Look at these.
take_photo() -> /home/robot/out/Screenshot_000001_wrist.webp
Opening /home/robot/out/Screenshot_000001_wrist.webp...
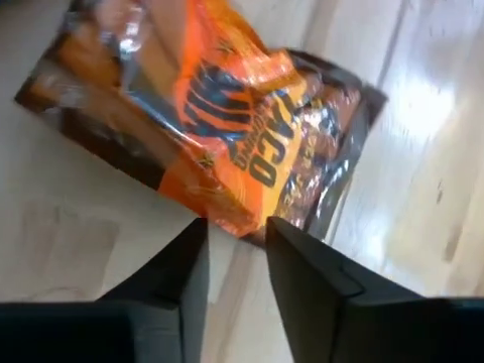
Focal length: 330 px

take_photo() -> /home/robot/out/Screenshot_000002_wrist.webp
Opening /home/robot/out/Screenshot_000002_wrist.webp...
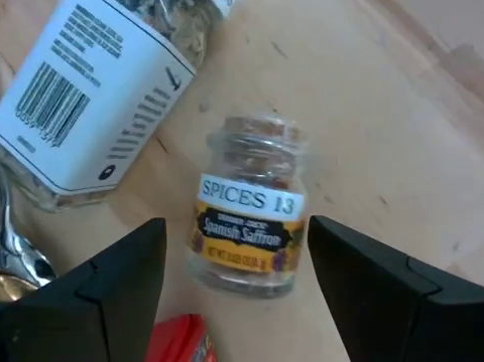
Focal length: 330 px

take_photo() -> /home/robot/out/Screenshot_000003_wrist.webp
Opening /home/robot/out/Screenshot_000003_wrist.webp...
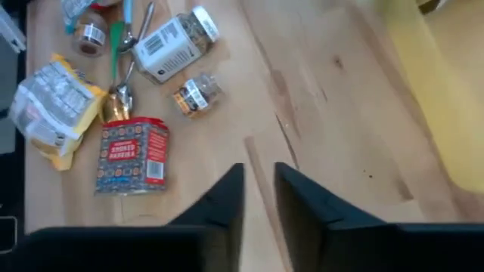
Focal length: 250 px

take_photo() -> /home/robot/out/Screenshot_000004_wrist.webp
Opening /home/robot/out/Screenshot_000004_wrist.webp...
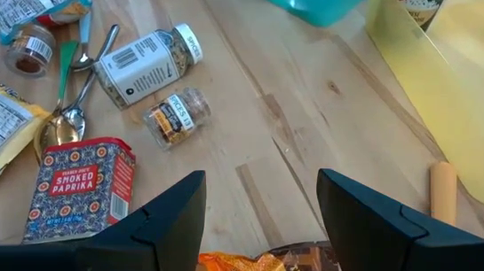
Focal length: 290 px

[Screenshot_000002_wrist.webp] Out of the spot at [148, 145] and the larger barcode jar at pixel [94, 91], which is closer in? the larger barcode jar at pixel [94, 91]
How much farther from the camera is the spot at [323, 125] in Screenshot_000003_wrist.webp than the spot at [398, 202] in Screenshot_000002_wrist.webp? 12.2 cm
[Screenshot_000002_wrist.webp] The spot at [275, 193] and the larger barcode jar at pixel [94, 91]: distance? 6.8 cm
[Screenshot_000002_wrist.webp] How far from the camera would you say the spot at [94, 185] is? 12.5 cm
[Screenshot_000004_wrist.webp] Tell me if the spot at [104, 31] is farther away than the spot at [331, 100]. yep
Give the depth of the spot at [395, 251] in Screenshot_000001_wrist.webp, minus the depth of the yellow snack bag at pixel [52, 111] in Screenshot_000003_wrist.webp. -14.5 cm
